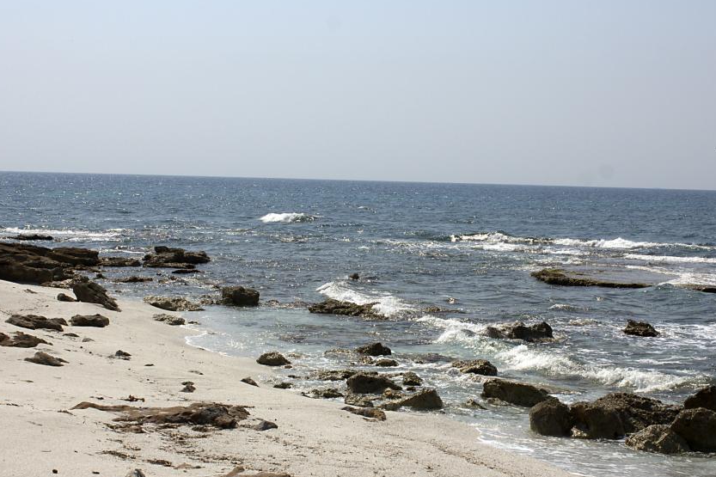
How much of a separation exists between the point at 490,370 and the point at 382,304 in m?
9.75

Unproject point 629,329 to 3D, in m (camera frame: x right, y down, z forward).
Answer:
(7.72, 2.59, 22.90)

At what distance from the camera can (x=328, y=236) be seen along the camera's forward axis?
58623 millimetres

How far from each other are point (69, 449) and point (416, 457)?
404 centimetres

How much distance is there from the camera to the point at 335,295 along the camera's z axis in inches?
1173

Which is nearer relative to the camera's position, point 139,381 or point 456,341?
point 139,381

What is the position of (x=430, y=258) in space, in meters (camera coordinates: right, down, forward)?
(3.92, 1.08, 44.27)

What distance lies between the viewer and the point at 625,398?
13809mm

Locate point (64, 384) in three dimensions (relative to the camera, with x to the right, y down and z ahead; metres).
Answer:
(-4.21, 2.10, 12.00)

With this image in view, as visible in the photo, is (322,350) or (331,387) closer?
(331,387)

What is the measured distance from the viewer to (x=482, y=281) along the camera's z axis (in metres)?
34.6

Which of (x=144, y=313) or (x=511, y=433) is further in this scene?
(x=144, y=313)

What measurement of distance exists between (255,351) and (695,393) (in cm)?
984

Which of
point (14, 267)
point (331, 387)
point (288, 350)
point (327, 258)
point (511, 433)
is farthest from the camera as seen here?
point (327, 258)

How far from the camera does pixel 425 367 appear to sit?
18.4 m

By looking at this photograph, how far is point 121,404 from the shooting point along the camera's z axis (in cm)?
1116

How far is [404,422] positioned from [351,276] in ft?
73.7

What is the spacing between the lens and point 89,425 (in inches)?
382

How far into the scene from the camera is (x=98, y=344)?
1637 centimetres

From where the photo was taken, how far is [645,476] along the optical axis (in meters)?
11.0

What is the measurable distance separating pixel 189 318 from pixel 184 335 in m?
3.42

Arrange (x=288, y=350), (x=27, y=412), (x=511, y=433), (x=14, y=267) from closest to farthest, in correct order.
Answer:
(x=27, y=412) → (x=511, y=433) → (x=288, y=350) → (x=14, y=267)

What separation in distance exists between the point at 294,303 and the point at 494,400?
1365cm
